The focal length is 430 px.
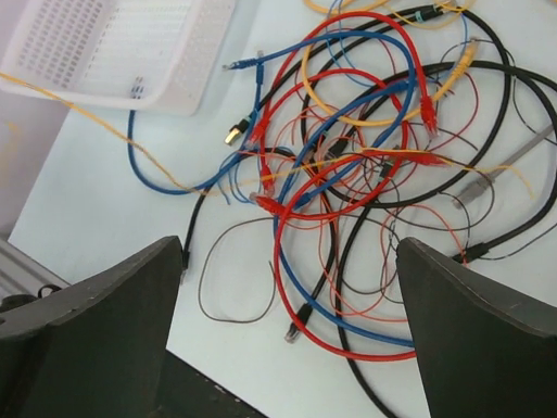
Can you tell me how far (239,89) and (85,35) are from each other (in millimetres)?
340

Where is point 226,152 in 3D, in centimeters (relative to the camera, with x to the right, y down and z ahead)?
(-6.7, -7.3, 55.2)

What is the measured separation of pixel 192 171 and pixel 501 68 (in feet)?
1.255

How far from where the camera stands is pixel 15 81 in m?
0.630

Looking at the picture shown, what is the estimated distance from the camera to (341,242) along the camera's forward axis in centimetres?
45.3

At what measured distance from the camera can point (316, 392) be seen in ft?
1.408

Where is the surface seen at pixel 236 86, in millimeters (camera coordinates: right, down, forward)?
(-57, -166, 572)

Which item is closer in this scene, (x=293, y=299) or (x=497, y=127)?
(x=497, y=127)

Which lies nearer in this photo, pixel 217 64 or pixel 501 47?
pixel 501 47

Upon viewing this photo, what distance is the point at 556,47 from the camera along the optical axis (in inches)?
15.92

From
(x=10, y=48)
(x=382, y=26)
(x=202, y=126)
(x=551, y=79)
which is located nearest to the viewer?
(x=551, y=79)

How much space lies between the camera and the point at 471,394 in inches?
3.43

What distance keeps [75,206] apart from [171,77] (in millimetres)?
290

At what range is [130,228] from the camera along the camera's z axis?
0.592 meters

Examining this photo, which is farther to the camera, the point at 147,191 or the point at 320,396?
the point at 147,191

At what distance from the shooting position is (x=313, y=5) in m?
0.543

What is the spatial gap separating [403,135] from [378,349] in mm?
218

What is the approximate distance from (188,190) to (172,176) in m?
0.043

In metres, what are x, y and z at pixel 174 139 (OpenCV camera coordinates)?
(-0.146, -0.098, 0.597)

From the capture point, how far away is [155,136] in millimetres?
613

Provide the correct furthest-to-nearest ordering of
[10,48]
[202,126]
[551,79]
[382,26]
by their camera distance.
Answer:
1. [10,48]
2. [202,126]
3. [382,26]
4. [551,79]

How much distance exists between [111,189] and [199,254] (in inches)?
7.67

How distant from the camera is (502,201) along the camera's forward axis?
395 millimetres
